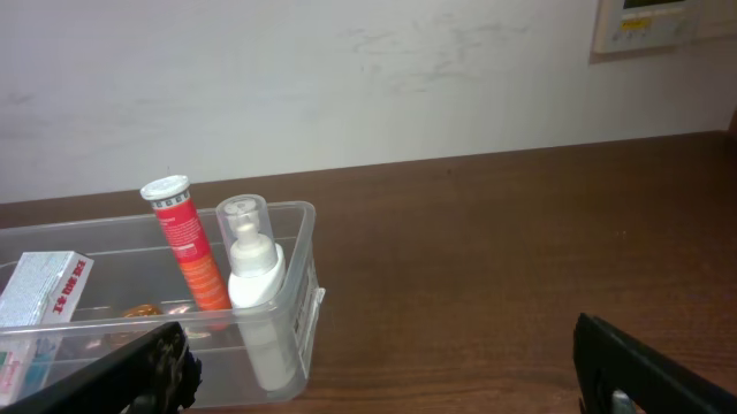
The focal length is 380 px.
Q: How far away from the viewer does the container at <136, 280> sit (cm)?
A: 36.4
Q: quick check: the container at <136, 280> left or right of the tool tip
A: left
